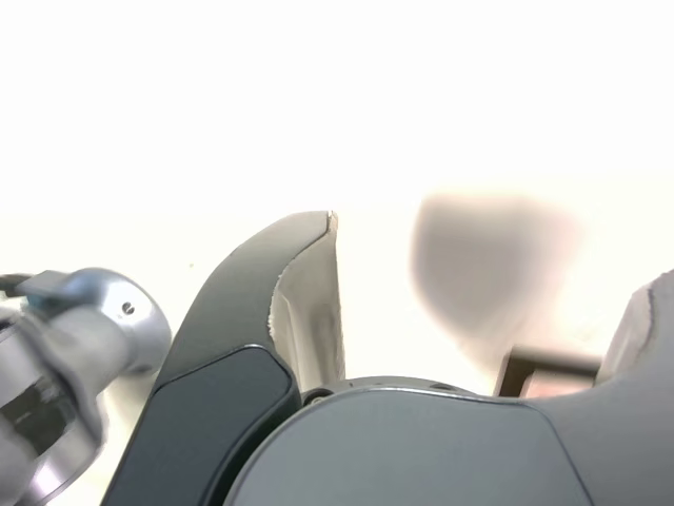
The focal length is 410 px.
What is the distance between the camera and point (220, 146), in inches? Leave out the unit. 10.4
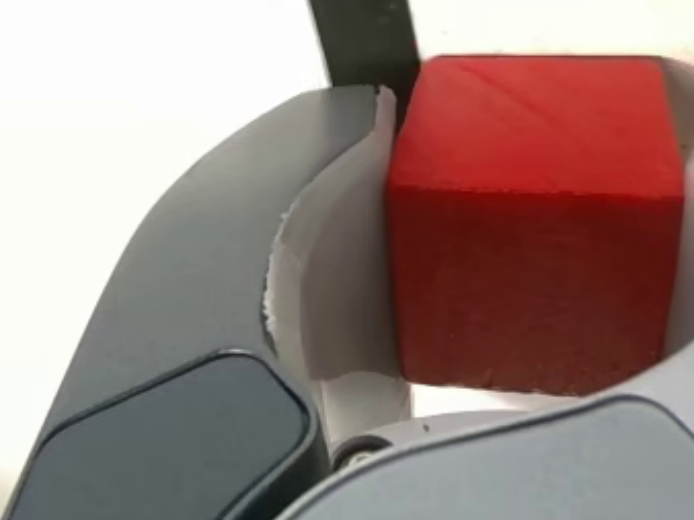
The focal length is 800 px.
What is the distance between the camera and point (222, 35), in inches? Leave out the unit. 5.8
